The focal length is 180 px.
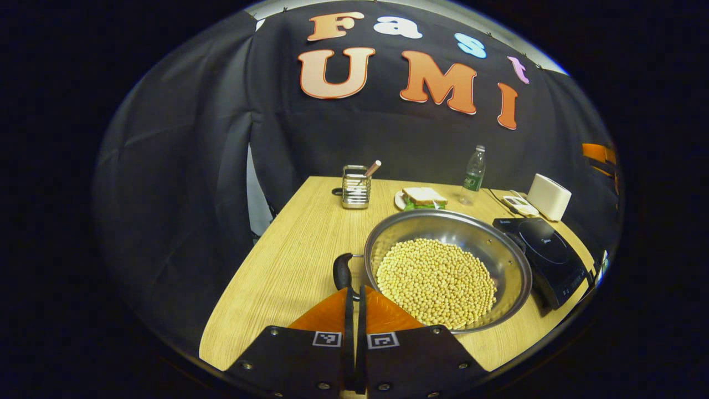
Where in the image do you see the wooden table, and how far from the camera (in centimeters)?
[288,260], 27.1 centimeters

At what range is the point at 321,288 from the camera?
0.229 meters

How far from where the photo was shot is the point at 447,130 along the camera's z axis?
636 mm

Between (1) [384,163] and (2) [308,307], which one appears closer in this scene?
(2) [308,307]

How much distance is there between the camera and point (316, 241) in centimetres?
32.7

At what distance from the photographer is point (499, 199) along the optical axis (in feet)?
1.873

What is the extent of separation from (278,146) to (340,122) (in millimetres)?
310

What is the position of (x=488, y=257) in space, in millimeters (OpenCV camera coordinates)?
(260, 122, 254)

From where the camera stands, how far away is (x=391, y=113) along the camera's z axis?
2.054ft

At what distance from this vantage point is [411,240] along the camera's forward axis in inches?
12.51

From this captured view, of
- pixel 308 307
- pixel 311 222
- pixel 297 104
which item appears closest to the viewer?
pixel 308 307

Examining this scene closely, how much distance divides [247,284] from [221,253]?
49.1cm

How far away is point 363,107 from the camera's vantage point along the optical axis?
622 mm

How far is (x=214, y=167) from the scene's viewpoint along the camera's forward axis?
48.1cm

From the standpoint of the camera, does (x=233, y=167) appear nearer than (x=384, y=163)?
Yes

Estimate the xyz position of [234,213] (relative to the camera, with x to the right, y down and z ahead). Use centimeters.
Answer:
(-48.5, 5.3, 59.2)

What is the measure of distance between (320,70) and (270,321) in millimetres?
880

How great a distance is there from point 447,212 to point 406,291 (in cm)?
19.7
